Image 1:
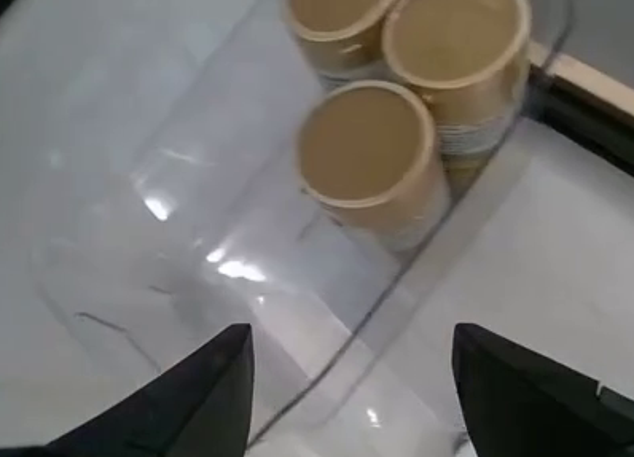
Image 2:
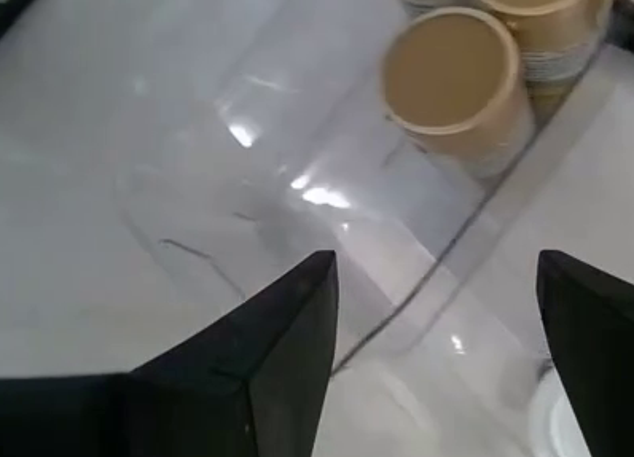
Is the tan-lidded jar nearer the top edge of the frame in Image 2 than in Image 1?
Yes

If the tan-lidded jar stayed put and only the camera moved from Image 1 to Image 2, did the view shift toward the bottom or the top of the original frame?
The bottom

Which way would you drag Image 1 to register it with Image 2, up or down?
Up

